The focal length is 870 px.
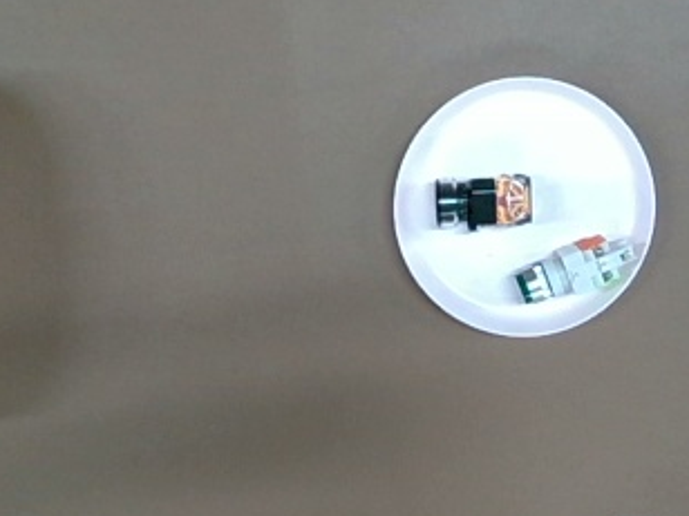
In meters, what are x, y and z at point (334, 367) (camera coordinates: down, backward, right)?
(0.081, -0.651, -0.006)

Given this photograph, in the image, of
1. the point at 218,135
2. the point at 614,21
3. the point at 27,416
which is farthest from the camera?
the point at 27,416

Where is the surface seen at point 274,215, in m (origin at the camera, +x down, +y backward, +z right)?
(-0.032, -0.640, -0.050)

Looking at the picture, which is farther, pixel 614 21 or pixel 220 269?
pixel 220 269

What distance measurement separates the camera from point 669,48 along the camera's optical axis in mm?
593

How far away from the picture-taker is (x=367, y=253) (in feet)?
2.090

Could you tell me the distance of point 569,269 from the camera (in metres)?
0.600

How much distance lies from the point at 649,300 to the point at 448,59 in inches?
9.02

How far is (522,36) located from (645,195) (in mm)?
143

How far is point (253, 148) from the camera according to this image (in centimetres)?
63.5

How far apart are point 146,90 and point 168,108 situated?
21 mm

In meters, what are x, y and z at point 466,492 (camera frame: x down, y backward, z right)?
(0.177, -0.654, 0.093)

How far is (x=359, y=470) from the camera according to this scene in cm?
66.0

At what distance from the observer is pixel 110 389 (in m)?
0.672

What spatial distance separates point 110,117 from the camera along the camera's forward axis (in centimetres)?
64.3

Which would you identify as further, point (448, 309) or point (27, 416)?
point (27, 416)

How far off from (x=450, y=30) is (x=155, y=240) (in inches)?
10.43

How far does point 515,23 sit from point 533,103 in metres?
0.059

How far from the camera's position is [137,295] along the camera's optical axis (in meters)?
0.660

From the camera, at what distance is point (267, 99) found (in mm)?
629

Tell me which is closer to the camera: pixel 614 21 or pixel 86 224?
pixel 614 21

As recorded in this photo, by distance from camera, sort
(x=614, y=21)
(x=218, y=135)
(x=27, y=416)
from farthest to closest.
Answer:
(x=27, y=416) → (x=218, y=135) → (x=614, y=21)

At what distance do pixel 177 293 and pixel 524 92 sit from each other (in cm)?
29.4
